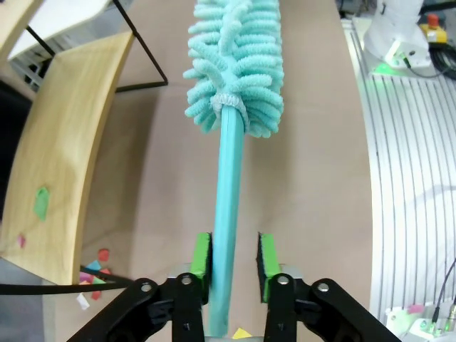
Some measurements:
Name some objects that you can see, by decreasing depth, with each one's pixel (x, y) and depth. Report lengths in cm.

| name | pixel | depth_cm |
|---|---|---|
| red paper scrap | [103, 254] | 42.8 |
| white paper scrap | [84, 304] | 40.3 |
| wooden shelf | [57, 149] | 31.5 |
| green paper scrap | [42, 195] | 29.8 |

